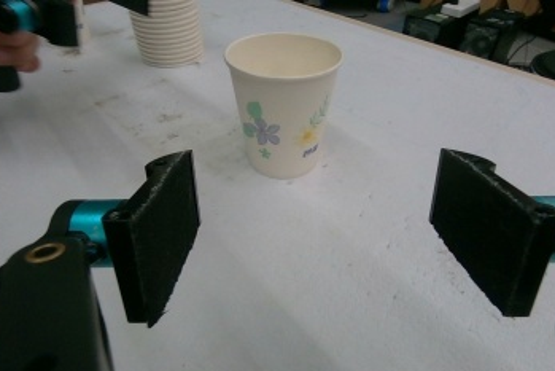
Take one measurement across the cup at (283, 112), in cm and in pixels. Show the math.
True size ≈ 9.8 cm
Opposite edges: (283, 34), (283, 177)
Size in the image = 177 - 34 = 143 px
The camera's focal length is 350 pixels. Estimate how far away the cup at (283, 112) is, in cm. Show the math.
Distance = focal length · true size / size in the image = 350 · 9.8 / 143 = 24.0 cm
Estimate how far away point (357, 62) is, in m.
0.40
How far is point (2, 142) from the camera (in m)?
0.27
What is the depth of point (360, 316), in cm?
17.3
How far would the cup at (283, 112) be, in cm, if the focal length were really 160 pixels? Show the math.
Distance = focal length · true size / size in the image = 160 · 9.8 / 143 = 11.0 cm
